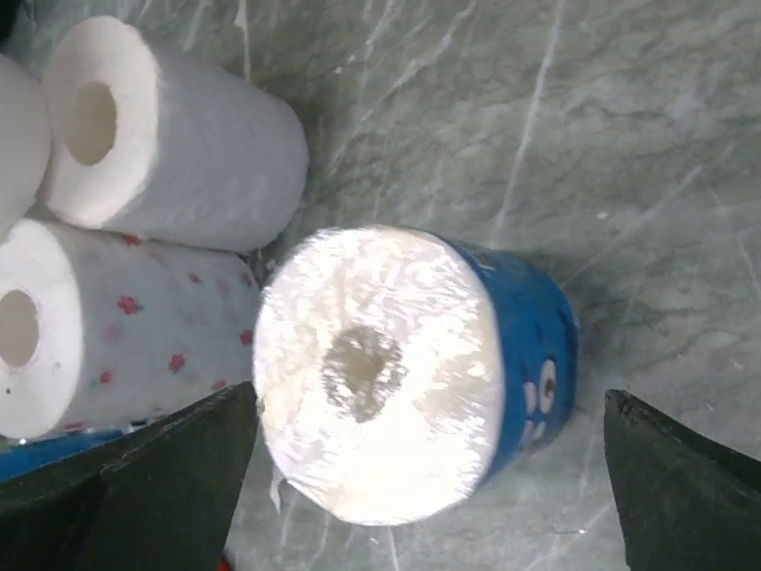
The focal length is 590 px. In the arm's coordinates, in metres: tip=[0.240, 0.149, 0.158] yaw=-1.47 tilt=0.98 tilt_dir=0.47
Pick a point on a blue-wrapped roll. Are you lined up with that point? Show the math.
Blue-wrapped roll: at (405, 370)
Going straight down, the gripper lands at: (506, 384)
Error right in the picture: about -0.035 m
Error up in the picture: about 0.004 m
Picture right, in the arm's axes = (cos(yaw), sin(yaw)) = (cos(-1.47), sin(-1.47)) = (0.101, -0.995)
Picture up, in the arm's axes = (-sin(yaw), cos(yaw)) = (0.995, 0.101)
Move = error right * picture right + error up * picture up = -0.035 * (0.101, -0.995) + 0.004 * (0.995, 0.101) = (0.000, 0.035) m
New position = tip + move = (0.240, 0.149) + (0.000, 0.035) = (0.240, 0.184) m
Distance to move = sqrt(0.000^2 + 0.035^2) = 0.035 m
Lined up (within 0.02 m)? 0.035 >= 0.02, so no
